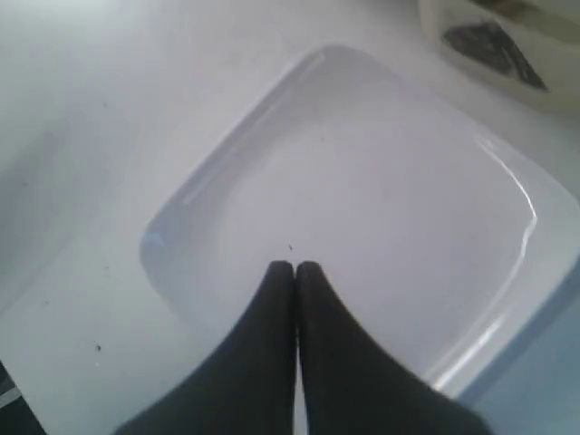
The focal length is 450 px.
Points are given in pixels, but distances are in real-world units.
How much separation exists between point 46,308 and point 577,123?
42.1cm

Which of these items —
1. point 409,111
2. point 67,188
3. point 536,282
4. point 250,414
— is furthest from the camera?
point 67,188

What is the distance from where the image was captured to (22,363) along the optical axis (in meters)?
0.367

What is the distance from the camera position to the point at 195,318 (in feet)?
1.103

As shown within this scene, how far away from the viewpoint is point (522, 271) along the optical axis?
0.280 m

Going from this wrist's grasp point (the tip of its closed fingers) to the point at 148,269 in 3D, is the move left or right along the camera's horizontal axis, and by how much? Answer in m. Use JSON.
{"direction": "left", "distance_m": 0.112}

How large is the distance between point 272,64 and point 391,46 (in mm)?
99

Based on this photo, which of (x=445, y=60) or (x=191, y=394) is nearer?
(x=191, y=394)

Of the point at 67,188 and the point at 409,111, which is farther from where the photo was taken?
the point at 67,188

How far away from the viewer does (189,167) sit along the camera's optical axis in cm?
37.4

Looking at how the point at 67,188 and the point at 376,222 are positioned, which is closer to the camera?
the point at 376,222

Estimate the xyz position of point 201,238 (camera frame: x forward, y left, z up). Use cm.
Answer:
(35.3, 6.9, -3.2)

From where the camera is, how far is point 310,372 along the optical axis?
0.079 m

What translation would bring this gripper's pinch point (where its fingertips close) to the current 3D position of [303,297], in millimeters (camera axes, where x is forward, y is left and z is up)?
(-15, -4, 9)

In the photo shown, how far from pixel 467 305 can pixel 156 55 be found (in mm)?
340

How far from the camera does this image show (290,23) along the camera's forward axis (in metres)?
0.387

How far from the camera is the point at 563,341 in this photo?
266mm

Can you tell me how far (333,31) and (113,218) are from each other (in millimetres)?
242

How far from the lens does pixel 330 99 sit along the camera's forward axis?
1.158 ft

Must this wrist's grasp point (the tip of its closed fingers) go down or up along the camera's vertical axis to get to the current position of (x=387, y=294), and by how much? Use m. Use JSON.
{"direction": "down", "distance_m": 0.032}

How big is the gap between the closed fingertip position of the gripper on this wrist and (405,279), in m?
0.197

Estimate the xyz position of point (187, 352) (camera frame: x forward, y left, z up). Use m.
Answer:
(0.330, 0.075, -0.113)

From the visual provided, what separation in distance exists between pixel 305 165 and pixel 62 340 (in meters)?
0.241

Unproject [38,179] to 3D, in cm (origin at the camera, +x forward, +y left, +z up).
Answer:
(41.7, 23.2, 1.7)

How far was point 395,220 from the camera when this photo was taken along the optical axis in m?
0.312

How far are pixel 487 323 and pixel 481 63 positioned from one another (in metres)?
0.172

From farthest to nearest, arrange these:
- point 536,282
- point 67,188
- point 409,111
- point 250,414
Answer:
point 67,188 > point 409,111 > point 536,282 > point 250,414
